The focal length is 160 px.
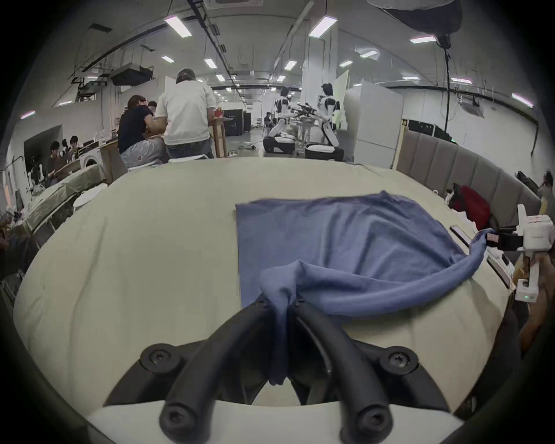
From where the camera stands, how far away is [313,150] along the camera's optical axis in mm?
2651

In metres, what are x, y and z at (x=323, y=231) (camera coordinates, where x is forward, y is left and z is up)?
(0.323, -0.091, -0.018)

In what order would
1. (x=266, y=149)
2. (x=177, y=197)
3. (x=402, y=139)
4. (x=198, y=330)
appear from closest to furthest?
(x=198, y=330), (x=177, y=197), (x=402, y=139), (x=266, y=149)

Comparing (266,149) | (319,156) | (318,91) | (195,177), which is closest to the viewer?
(195,177)

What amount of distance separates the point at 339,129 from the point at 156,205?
3.56m

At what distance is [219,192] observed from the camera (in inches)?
18.70

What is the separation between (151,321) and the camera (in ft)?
0.49

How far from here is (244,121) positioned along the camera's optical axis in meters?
6.31

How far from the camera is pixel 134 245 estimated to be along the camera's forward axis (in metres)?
0.26

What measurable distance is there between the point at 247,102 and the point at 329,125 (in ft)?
17.74

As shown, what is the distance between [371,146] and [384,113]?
2.416 ft

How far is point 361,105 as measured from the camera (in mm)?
2228

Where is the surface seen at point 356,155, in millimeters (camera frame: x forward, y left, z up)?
(2805, -1521, 1308)

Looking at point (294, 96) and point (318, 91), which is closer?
point (318, 91)

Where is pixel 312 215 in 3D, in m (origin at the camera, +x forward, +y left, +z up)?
(0.375, -0.079, 0.016)

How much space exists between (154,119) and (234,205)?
1.25 metres

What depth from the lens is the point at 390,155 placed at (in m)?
2.70

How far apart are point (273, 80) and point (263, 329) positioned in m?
7.96

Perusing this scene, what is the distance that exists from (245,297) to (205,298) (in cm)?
5.7

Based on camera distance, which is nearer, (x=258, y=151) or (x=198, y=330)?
(x=198, y=330)

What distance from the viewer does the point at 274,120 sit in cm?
331.1

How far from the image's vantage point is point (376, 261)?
26.2cm

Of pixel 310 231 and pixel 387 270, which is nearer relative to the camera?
pixel 387 270
